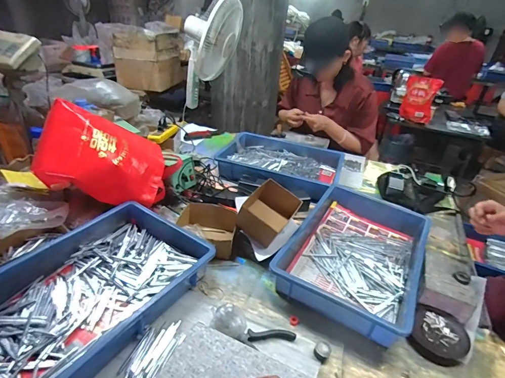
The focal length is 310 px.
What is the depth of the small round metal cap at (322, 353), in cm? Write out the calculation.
Endpoints: (328, 343), (316, 358)
Real size ≈ 3.7 cm
Size in the image = sqrt((328 - 316)^2 + (358 - 343)^2) = 19 px
Distance from the camera = focal length * real size / size in the image = 310 * 3.7 / 19 = 60.4 cm
